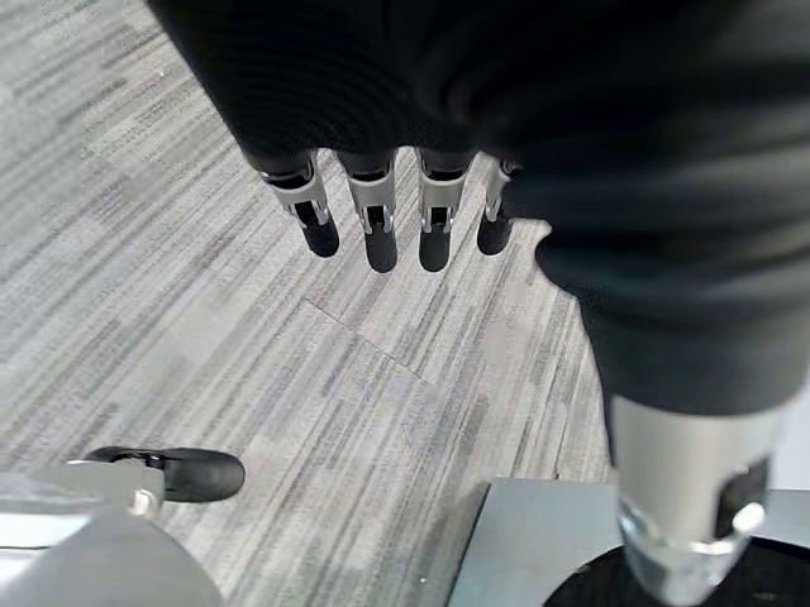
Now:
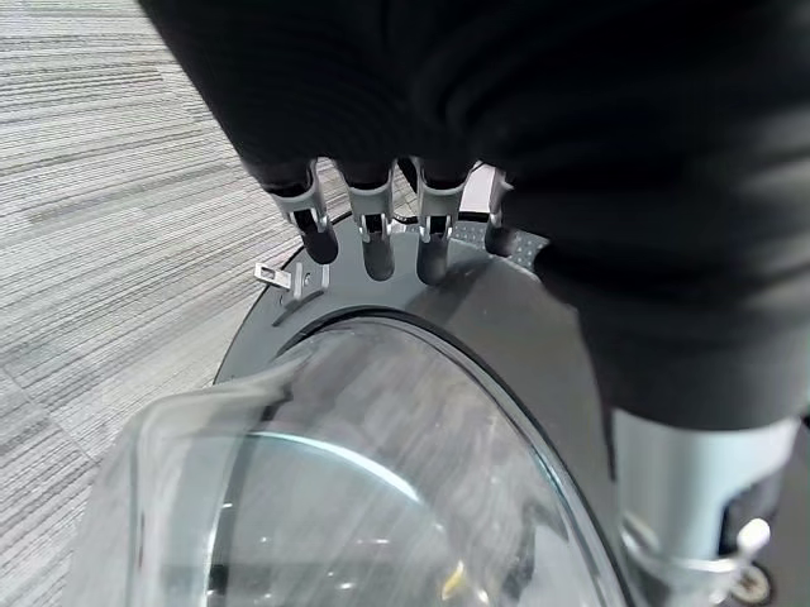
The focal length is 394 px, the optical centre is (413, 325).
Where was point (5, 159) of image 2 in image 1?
hidden
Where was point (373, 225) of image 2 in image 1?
on the gripper
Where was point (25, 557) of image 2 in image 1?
[381, 416]
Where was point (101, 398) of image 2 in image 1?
[379, 318]
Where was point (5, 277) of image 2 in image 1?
[299, 253]
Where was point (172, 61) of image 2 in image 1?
hidden
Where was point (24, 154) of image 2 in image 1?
hidden
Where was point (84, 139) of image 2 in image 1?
hidden
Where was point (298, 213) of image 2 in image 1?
on the gripper
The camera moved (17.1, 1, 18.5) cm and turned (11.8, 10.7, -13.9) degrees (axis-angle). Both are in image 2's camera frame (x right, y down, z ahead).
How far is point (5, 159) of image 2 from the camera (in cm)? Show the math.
In image 1: hidden, so can't triangulate
Depth ≈ 46.8 cm
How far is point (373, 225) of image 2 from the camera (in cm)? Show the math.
In image 1: it moves with the camera, so can't triangulate
Depth ≈ 14.5 cm
